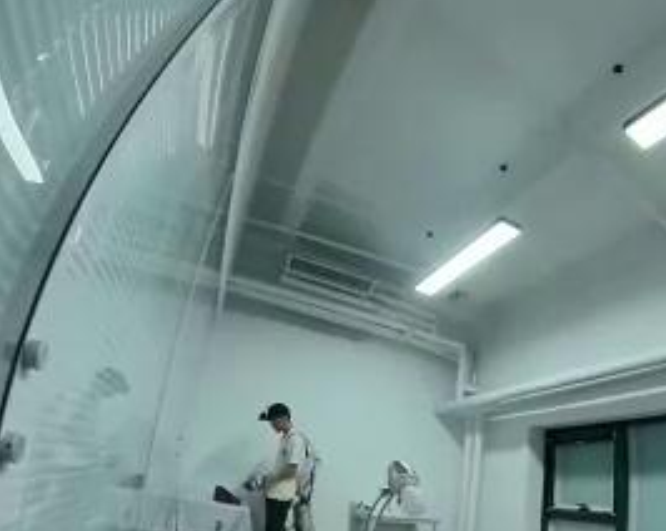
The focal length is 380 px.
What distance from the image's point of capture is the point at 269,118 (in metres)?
2.676

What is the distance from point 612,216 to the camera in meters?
2.792

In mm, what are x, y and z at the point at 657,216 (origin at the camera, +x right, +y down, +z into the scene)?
(2403, -522, 2335)

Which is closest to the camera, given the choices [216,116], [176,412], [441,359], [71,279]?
[71,279]

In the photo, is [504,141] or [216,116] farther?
[504,141]

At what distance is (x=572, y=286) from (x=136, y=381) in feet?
12.360

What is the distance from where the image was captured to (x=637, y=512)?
2.097 meters

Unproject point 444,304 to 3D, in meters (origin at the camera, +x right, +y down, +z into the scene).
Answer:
(1.321, 0.431, 4.392)

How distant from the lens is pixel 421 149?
2875 mm

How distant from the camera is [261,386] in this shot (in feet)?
12.431

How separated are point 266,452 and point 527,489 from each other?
272.6cm

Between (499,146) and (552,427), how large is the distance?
2.818m

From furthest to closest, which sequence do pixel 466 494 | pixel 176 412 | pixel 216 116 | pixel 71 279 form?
pixel 466 494
pixel 176 412
pixel 216 116
pixel 71 279

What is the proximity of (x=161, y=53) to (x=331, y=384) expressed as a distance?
12.575ft

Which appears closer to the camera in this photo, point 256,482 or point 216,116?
point 216,116

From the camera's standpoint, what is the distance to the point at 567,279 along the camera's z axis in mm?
3460

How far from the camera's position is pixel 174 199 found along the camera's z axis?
38.34 inches

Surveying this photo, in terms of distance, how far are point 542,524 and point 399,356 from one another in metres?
2.520

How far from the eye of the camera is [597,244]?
309.8cm

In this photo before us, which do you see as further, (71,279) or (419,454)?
(419,454)

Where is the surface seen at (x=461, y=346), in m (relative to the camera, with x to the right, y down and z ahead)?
(1.530, 0.930, 4.256)

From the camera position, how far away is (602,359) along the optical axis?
2.729 metres

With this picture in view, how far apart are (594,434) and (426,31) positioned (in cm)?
362.0
